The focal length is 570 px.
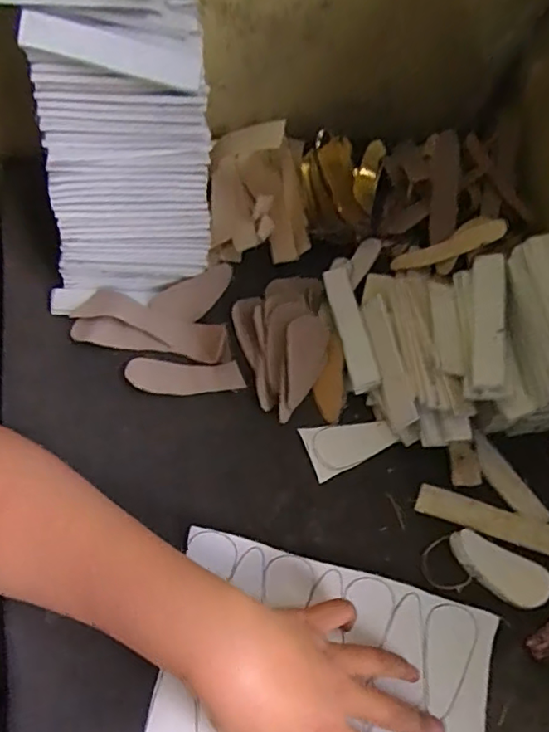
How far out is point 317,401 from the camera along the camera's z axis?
1.409 ft

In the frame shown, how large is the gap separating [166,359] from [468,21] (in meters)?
0.370

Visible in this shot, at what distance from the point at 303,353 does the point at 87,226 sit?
0.182m

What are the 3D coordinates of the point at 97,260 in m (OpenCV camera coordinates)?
(-0.137, -0.069, 0.433)

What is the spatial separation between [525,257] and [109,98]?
299mm

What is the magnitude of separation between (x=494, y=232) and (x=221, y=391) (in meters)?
0.233

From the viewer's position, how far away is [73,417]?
39.6 centimetres

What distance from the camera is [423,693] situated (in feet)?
1.097

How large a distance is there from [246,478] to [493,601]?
18.3cm

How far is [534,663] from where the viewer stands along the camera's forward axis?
0.360 m

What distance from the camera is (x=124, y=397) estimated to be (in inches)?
16.10

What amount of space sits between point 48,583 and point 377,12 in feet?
1.612

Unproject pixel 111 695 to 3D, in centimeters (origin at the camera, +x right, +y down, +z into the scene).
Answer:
(-9.9, 20.2, 30.0)

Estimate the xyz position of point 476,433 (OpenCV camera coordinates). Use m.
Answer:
(0.143, 0.059, 0.428)

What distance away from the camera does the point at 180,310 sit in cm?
44.5

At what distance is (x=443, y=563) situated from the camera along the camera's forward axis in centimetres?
38.0

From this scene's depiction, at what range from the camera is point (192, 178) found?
421mm

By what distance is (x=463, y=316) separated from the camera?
435mm
